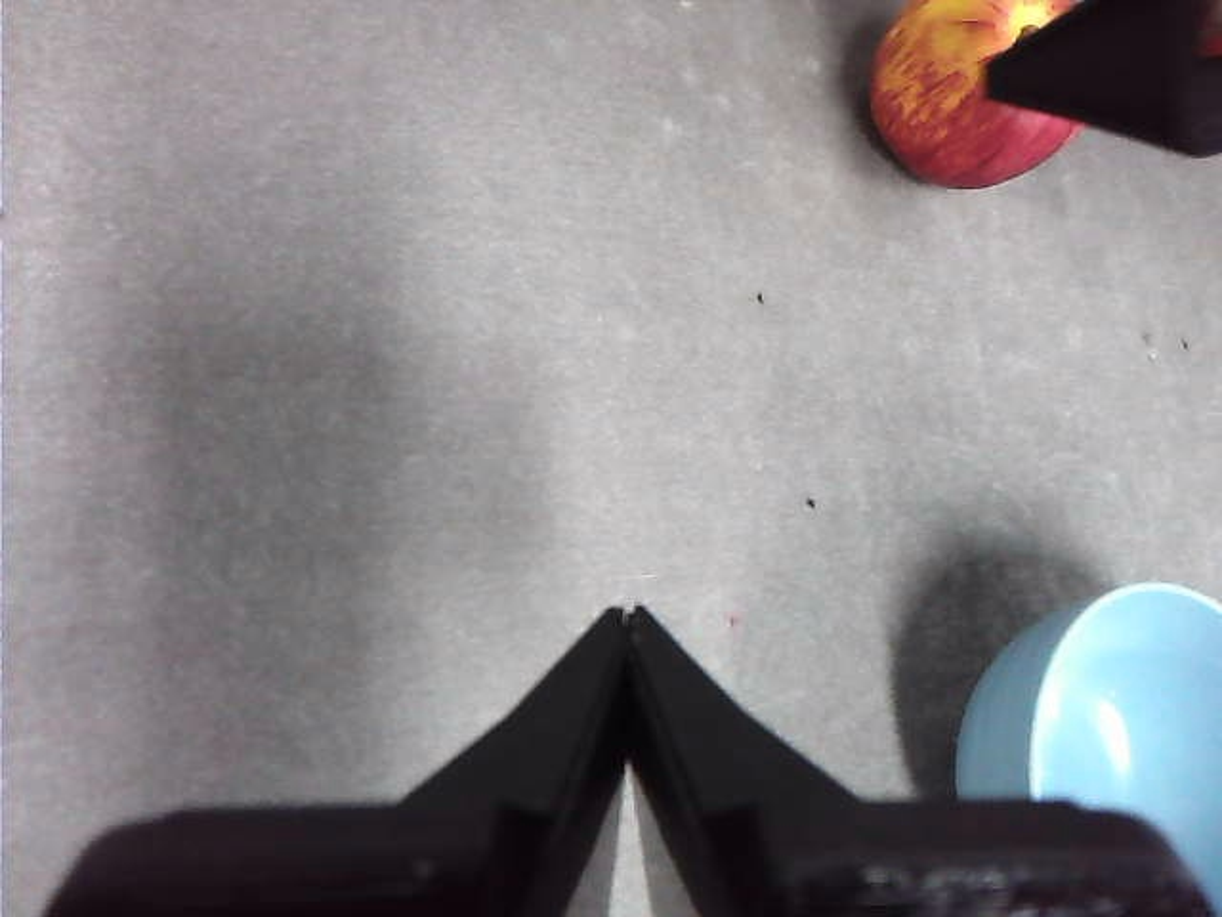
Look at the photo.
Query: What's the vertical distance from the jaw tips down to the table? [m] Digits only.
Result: 0.11
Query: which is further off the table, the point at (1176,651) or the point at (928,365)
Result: point at (1176,651)
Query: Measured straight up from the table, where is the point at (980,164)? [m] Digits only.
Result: 0.03
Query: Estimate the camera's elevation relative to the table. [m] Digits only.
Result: 0.23
